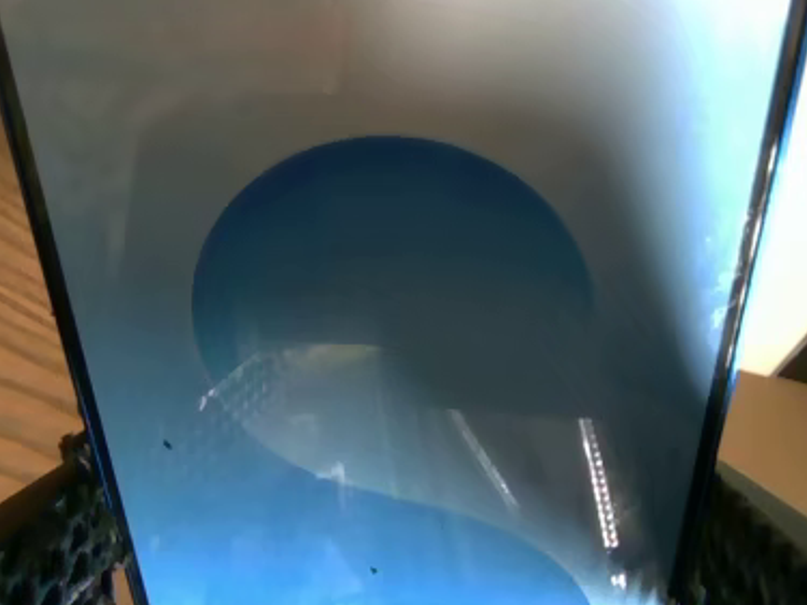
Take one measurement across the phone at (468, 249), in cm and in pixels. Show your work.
Physical span ≈ 7.5 cm
Edge pixels: (39, 249), (754, 249)
Apparent span = 754 - 39 = 715 px
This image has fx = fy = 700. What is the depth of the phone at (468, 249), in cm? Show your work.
Depth = focal length × physical span / apparent span = 700 × 7.5 / 715 = 7.3 cm
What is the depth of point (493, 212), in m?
0.072
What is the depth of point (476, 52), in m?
0.066
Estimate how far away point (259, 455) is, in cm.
8.4
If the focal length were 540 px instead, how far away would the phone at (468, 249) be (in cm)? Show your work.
Depth = focal length × physical span / apparent span = 540 × 7.5 / 715 = 5.7 cm
